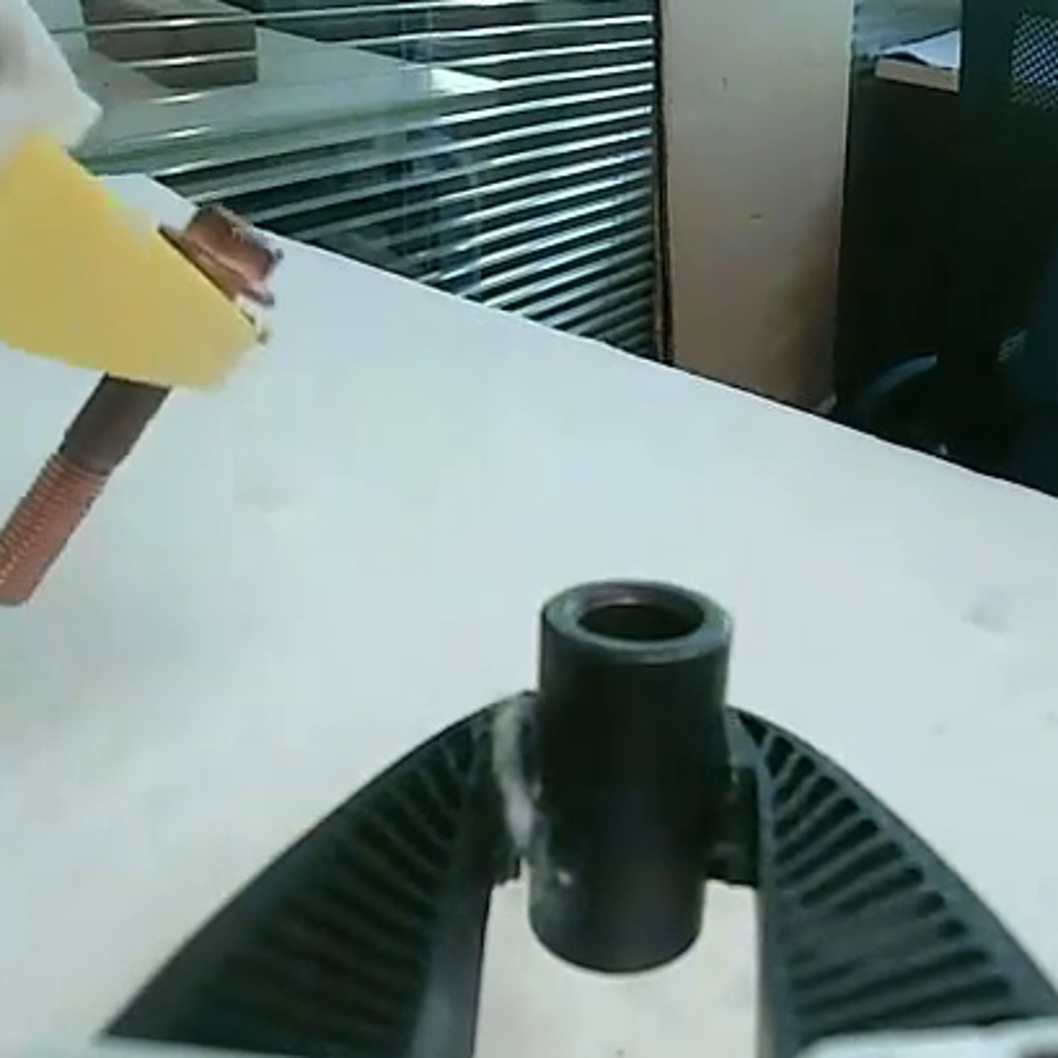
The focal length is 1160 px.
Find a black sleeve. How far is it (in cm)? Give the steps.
Pixel: (635, 785)
Opposite edges: (613, 583), (613, 973)
Size in the image = 973 - 583 = 390 px
Physical size ≈ 4.2 cm
Distance = focal length × physical size / size in the image = 1160 × 4.2 / 390 = 12.5 cm
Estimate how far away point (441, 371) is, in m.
0.525
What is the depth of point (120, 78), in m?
0.790
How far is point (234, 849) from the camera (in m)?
0.276
